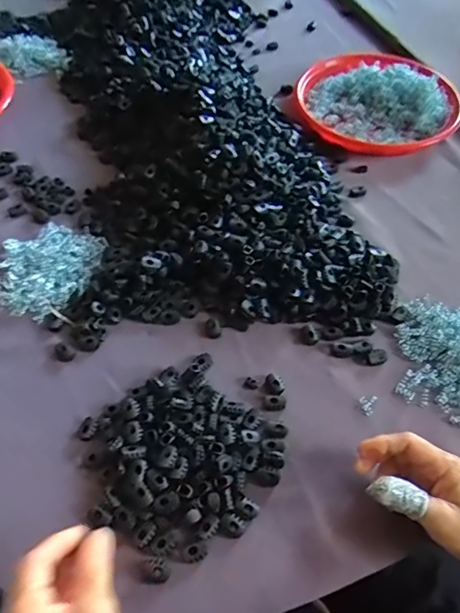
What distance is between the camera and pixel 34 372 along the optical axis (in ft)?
1.626

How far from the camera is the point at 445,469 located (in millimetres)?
358

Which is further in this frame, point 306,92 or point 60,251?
point 306,92

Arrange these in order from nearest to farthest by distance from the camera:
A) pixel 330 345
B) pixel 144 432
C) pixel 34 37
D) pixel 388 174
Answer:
1. pixel 144 432
2. pixel 330 345
3. pixel 388 174
4. pixel 34 37

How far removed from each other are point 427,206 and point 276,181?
210 mm

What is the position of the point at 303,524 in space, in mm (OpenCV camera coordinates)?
(64, 190, 392)

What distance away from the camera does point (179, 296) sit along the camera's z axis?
53.6cm

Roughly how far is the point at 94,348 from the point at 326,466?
0.270m

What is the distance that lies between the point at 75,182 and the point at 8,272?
0.596 feet

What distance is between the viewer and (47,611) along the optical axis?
27.7cm

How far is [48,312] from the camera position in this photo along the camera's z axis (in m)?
0.522

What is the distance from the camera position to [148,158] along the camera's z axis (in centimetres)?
61.3

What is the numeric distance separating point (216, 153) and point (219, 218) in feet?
0.276

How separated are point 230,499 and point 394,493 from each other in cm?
13.7

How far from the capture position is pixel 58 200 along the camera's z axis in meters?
0.632

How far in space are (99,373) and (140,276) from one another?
0.117m

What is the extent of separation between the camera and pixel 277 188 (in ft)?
1.907

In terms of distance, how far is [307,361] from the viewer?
19.16 inches

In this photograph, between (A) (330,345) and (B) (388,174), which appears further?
(B) (388,174)

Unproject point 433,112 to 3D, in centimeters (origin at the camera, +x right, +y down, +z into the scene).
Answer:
(30.7, -29.0, 69.8)

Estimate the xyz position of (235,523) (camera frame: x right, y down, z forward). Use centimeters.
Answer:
(0.5, 18.6, 38.6)

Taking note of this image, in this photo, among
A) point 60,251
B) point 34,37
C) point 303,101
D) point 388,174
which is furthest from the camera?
point 34,37

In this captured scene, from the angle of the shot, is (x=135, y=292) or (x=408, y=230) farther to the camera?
(x=408, y=230)
